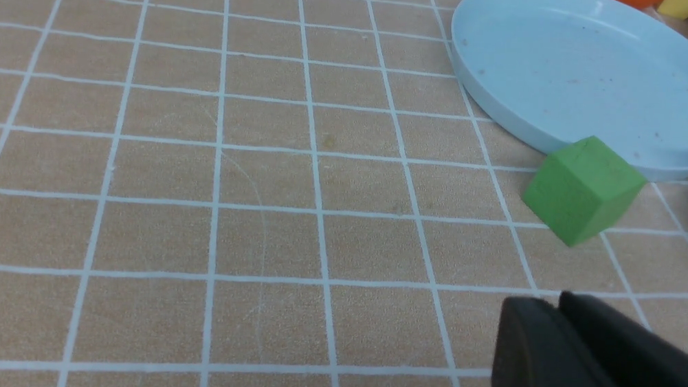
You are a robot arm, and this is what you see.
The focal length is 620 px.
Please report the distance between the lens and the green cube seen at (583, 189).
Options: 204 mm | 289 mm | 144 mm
289 mm
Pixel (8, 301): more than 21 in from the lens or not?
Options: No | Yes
No
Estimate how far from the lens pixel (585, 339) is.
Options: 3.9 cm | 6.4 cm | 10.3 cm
10.3 cm
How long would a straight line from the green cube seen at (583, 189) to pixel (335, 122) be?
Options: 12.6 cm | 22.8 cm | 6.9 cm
12.6 cm
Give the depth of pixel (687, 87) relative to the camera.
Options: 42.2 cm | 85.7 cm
42.2 cm
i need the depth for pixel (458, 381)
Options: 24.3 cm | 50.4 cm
24.3 cm
